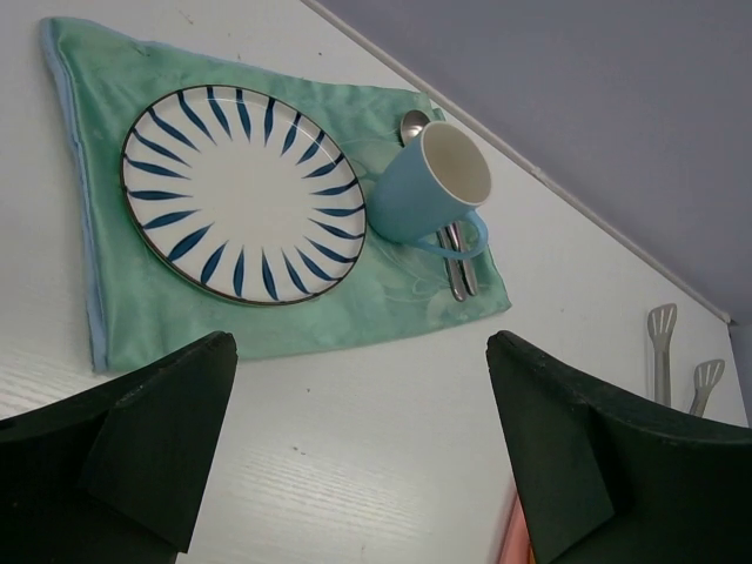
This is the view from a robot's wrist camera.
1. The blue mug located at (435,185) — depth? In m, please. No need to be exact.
0.37
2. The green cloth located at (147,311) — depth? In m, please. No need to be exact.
0.29
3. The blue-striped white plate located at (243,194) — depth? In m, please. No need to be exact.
0.37
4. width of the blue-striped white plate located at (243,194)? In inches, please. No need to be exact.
8
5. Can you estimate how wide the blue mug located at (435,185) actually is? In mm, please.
92
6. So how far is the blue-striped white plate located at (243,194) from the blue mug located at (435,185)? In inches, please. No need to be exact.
6
